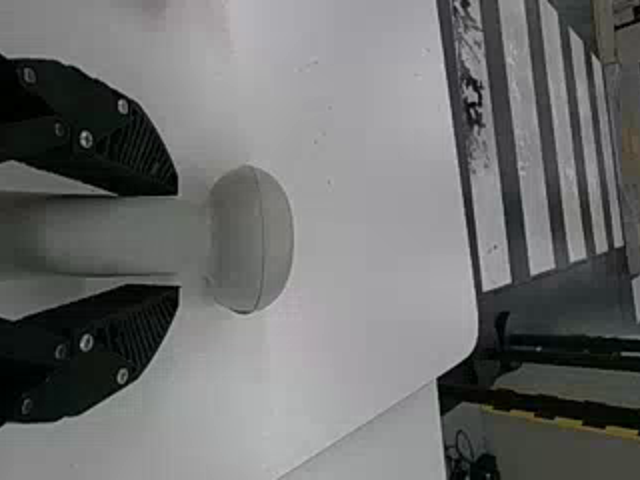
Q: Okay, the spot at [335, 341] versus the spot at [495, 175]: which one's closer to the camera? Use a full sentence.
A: For the spot at [335, 341] versus the spot at [495, 175], closer to the camera is the spot at [335, 341].
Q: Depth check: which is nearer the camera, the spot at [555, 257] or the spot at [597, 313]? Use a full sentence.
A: In this photo, of the spot at [555, 257] and the spot at [597, 313], the one closer to the camera is the spot at [555, 257].
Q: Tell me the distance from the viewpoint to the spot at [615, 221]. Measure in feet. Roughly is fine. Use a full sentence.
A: The camera is separated from the spot at [615, 221] by 16 feet.
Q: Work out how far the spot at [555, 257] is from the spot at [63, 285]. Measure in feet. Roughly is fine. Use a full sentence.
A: The real-world distance between the spot at [555, 257] and the spot at [63, 285] is approximately 12 feet.
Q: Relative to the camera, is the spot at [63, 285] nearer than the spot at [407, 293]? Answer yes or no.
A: yes
